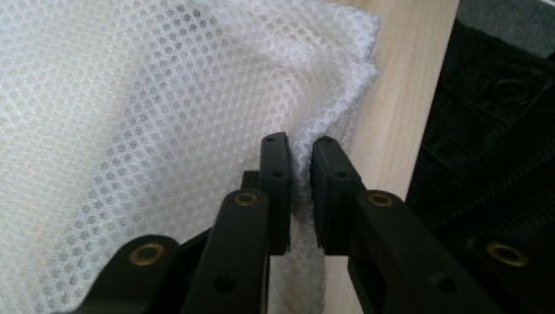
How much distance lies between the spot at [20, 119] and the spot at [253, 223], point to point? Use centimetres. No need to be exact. 12 cm.
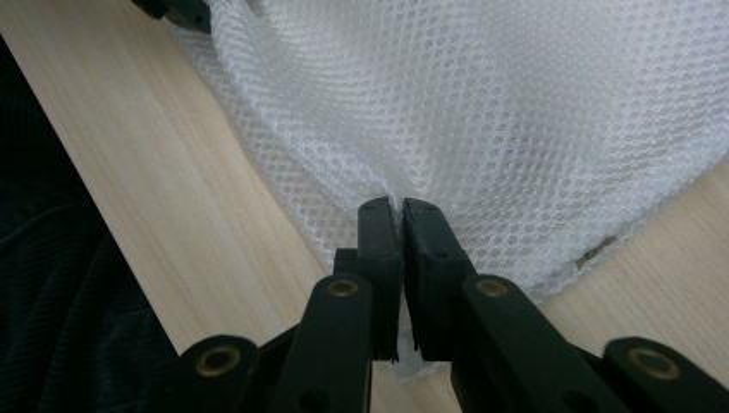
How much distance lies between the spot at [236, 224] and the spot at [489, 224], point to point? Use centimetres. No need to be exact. 9 cm.
